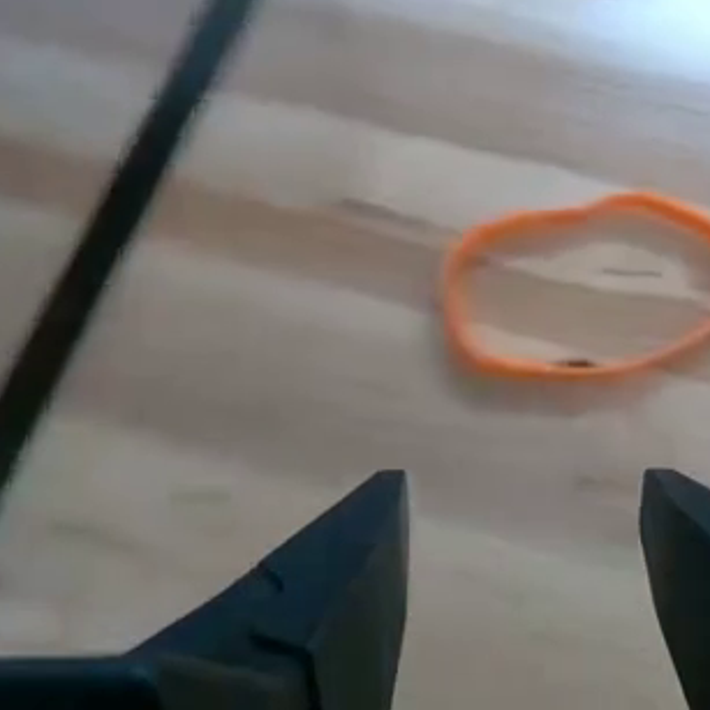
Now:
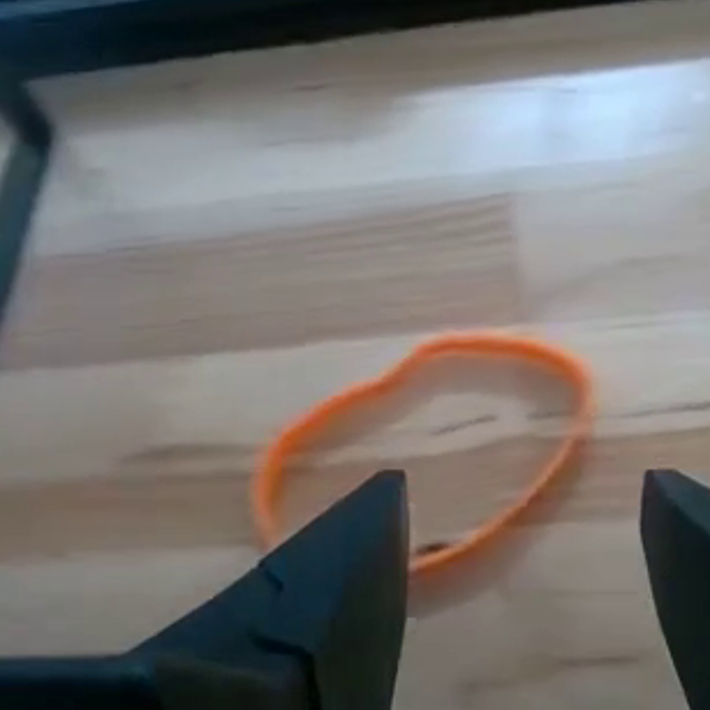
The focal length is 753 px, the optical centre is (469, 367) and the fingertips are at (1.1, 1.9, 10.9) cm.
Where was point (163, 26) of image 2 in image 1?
out of view
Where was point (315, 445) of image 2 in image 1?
[499, 246]
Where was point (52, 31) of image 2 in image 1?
out of view
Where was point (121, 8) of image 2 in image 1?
out of view
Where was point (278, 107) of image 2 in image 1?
out of view
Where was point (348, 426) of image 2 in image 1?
[531, 240]
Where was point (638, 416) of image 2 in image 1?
out of view
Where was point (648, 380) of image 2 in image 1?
out of view
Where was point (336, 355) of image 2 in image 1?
[536, 175]
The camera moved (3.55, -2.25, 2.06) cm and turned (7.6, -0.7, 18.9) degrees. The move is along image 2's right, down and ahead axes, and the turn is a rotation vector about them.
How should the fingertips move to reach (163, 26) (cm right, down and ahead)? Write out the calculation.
In image 1: out of view, so can't triangulate
Depth by eye ~ 20.8 cm
Right of the camera ~ -8.6 cm
Down from the camera ~ -9.5 cm
From the fingertips = (right, down, depth) - fingertips = (-8.6, -9.5, 20.8) - (1.1, 1.9, 10.9) = (-9.7, -11.4, 9.9) cm
Between the fingers? no
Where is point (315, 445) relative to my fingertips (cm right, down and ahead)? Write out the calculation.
In image 1: (499, 246)
Lens distortion: small
Without the rotation = (499, 246) rotated by (-7.6, 0.7, -18.9) degrees = (484, 340)
Disparity in x = 484 - 315 = 169 px
Pixels from centre = 484 - 469 = 15 px
Depth = (focal length * move right - pixels from centre * move ahead) / disparity = (753 * 3.55 - 15 * 2.06) / 169 = (2673.15 - 30.9) / 169 = 2642.25 / 169 = 15.6 cm
Right of the camera = (x - centre x) * depth / focal length = (315 - 469) * 15.6 / 753 = -3.2 cm
Down from the camera = (y - centre y) * depth / focal length = (445 - 367) * 15.6 / 753 = 1.6 cm
From the fingertips = (right, down, depth) - fingertips = (-3.2, 1.6, 15.6) - (1.1, 1.9, 10.9) = (-4.3, -0.3, 4.7) cm
Between the fingers? no
